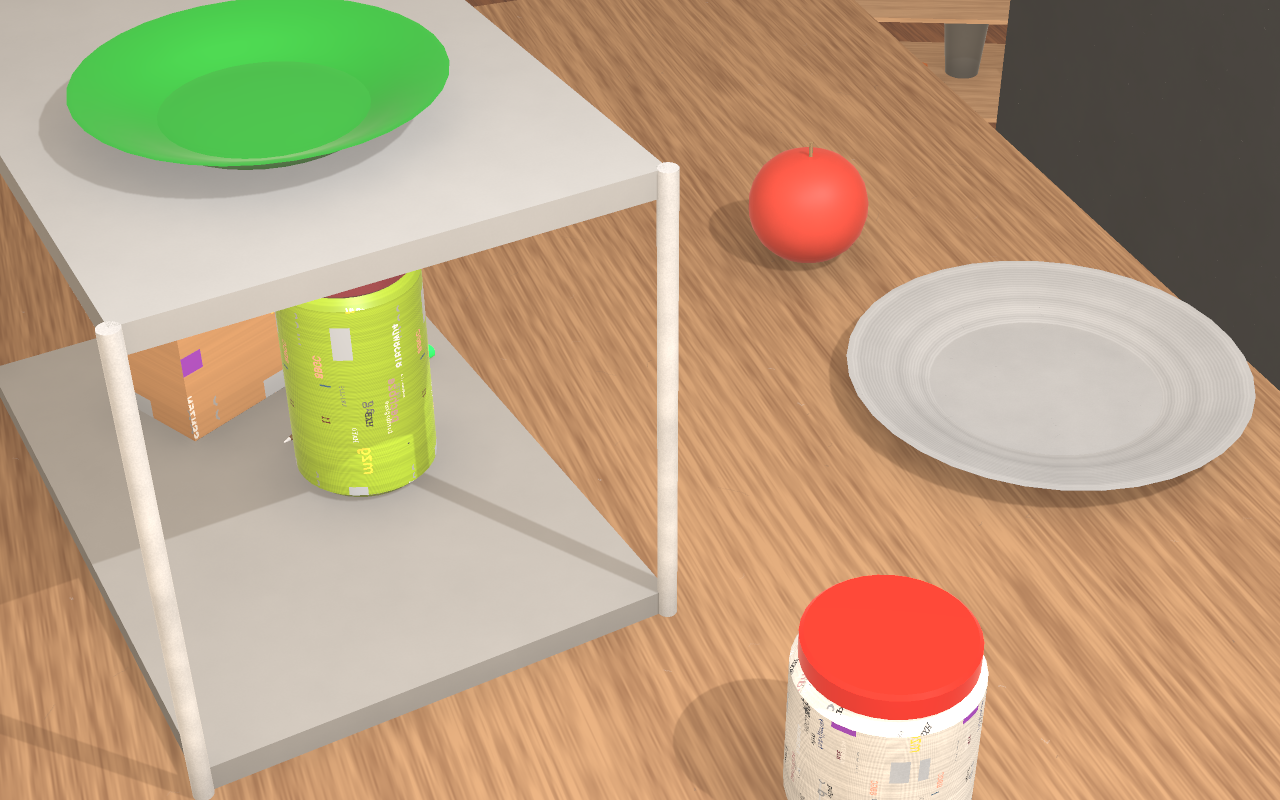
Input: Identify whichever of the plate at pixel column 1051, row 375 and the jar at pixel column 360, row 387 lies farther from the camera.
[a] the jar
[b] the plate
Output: b
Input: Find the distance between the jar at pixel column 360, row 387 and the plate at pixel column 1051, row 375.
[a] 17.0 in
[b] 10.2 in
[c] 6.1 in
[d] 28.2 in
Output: a
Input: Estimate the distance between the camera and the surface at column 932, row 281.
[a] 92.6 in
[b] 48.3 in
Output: b
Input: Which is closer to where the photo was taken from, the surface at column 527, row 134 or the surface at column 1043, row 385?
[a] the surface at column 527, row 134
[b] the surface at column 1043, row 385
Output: a
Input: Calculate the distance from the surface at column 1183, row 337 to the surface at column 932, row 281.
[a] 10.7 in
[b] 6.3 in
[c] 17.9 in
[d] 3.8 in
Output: b
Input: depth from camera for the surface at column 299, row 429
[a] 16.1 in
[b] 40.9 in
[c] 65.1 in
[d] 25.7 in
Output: b
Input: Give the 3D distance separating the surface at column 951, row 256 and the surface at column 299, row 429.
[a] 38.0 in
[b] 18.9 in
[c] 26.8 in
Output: b
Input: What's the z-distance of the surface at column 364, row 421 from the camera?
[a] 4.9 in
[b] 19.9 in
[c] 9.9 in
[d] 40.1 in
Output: d
